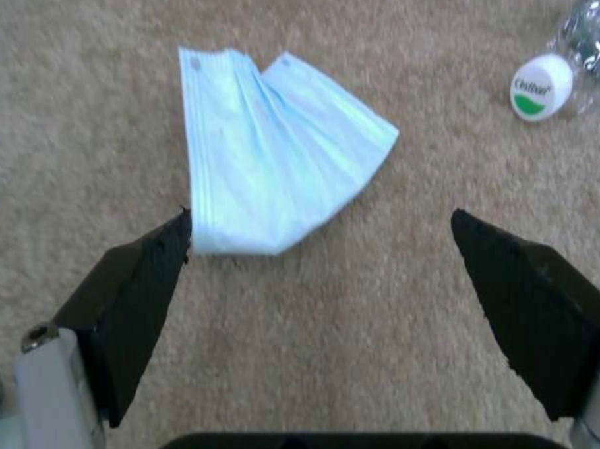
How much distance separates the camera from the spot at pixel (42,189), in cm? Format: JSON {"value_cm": 14.9}
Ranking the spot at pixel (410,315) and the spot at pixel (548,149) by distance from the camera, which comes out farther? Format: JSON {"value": "spot at pixel (548,149)"}
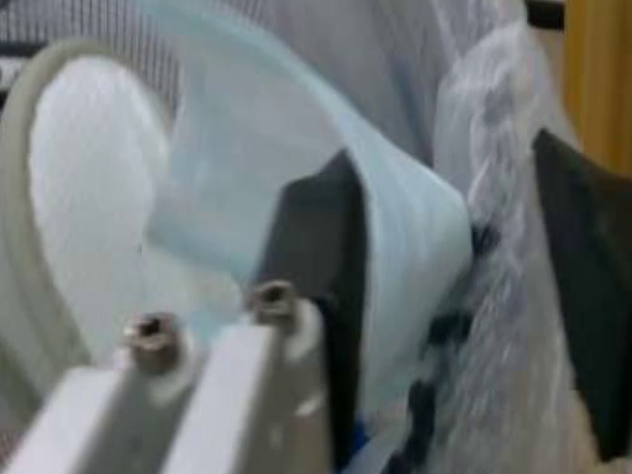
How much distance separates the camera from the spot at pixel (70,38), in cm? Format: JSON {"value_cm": 21.7}
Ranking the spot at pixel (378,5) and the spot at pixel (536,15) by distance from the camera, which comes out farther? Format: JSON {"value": "spot at pixel (536,15)"}
